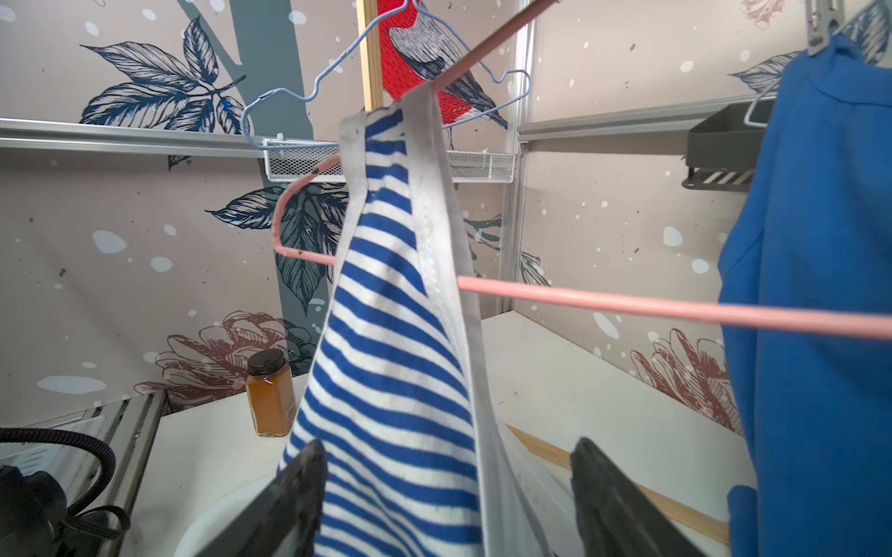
The length of the amber jar is what (centimeters)? Round it. Format: JSON Answer: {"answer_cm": 11}
Report the depth value at the amber jar. Measure in centimeters. Round it. Format: JSON Answer: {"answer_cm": 41}
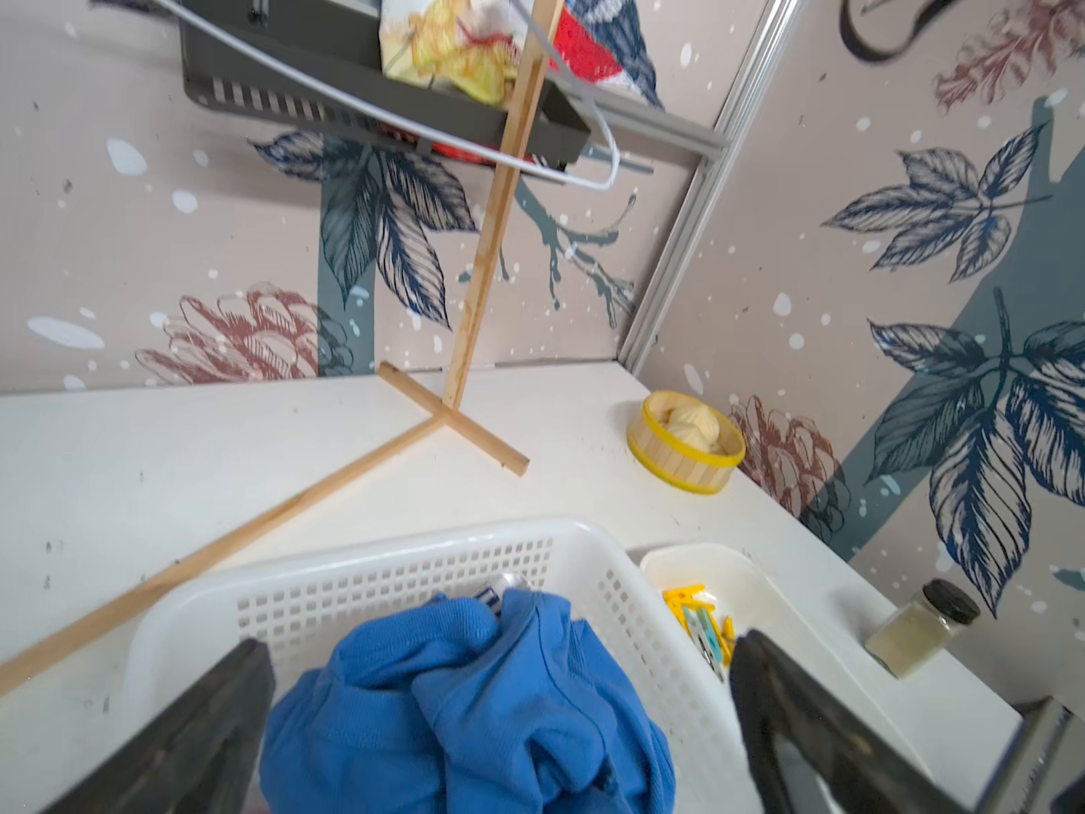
The length of the small jar is what (centimeters)? Round it. Format: JSON Answer: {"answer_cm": 11}
Report the depth value at the small jar. Measure in centimeters. Round it. Format: JSON Answer: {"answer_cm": 48}
